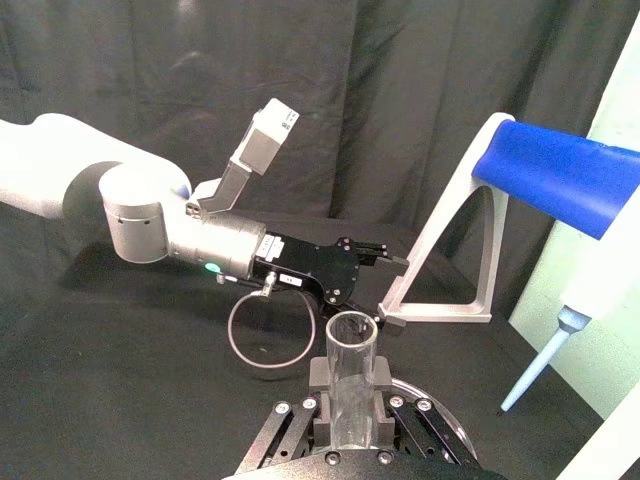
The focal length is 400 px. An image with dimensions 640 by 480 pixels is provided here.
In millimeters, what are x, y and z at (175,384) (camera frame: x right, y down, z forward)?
(-134, 134, 365)

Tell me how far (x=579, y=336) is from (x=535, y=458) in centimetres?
52.2

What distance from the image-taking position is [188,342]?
41.8 cm

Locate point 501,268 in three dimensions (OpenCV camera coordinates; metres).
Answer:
(0.422, 0.064, 0.910)

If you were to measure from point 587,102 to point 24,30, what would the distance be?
1.032 m

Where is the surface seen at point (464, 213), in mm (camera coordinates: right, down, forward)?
(325, -61, 883)

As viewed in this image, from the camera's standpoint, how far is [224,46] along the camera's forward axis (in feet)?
2.240

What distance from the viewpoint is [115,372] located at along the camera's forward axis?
14.39 inches

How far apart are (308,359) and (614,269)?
289 millimetres

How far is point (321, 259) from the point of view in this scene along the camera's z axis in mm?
379

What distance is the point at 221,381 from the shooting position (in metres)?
0.378

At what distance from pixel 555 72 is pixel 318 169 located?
0.490 m

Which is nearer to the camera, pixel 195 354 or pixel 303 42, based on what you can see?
pixel 195 354

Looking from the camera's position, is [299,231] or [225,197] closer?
[225,197]

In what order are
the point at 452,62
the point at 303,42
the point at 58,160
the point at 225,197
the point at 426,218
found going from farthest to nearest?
the point at 426,218
the point at 452,62
the point at 303,42
the point at 58,160
the point at 225,197

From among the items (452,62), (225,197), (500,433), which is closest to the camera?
(225,197)

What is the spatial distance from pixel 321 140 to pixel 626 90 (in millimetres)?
575

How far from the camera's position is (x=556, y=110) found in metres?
0.774

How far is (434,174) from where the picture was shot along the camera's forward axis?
82.8cm

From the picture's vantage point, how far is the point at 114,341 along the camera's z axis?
401 mm

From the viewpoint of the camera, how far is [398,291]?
512mm

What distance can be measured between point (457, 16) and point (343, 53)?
0.216m
